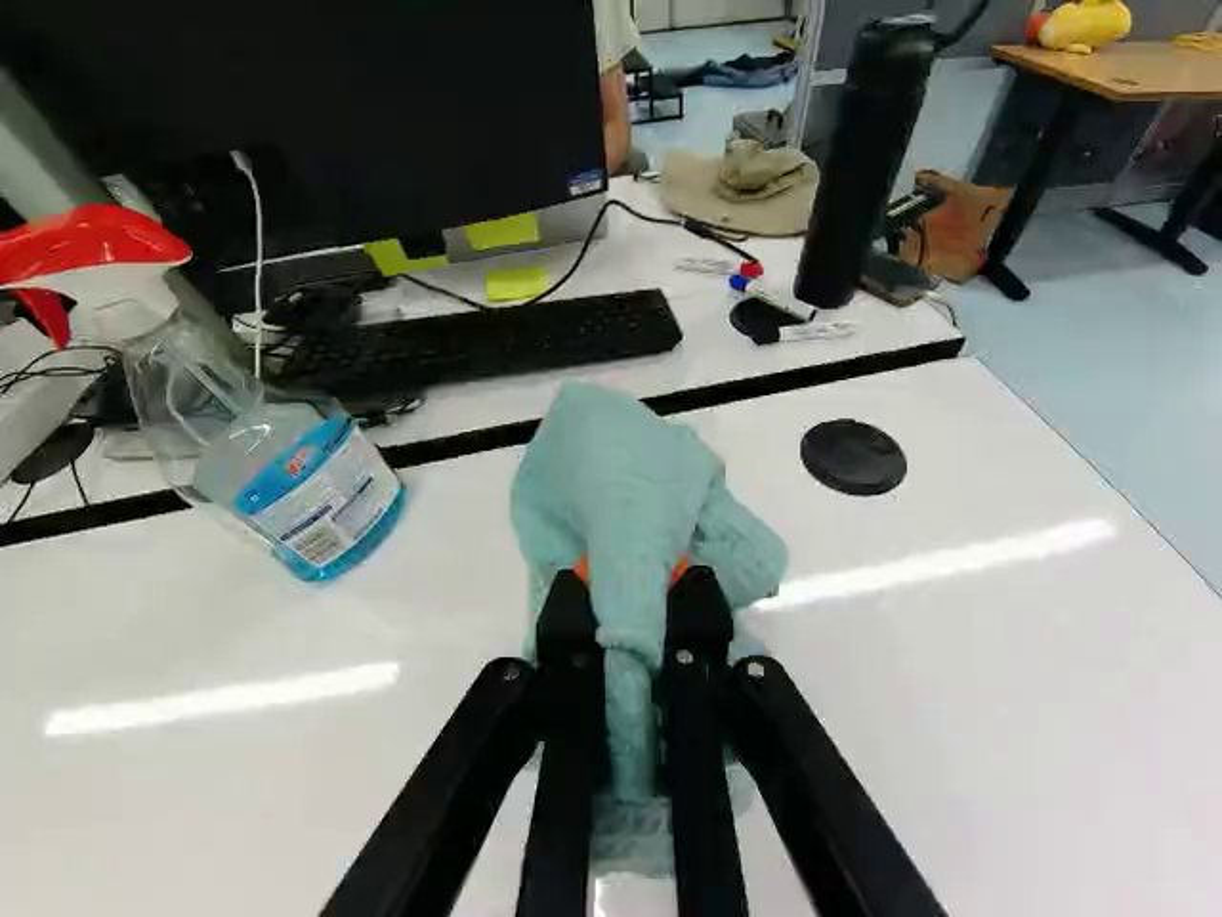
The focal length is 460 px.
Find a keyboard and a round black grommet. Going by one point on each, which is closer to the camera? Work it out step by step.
Keyboard: pixel (499, 352), depth ~ 50.0 cm
Round black grommet: pixel (854, 455), depth ~ 41.3 cm
Comparison: 41.3 < 50.0
Closer: round black grommet
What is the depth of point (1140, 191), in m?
2.114
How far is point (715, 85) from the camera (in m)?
3.841
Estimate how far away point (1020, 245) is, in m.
2.024
